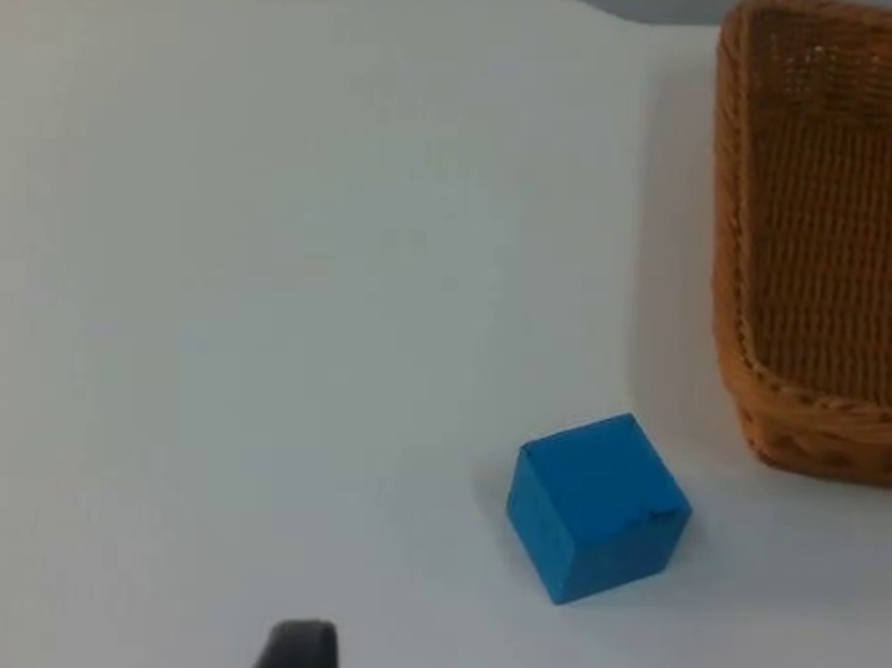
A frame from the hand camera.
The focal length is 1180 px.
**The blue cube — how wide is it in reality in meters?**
0.069 m.

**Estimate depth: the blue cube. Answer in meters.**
0.443 m.

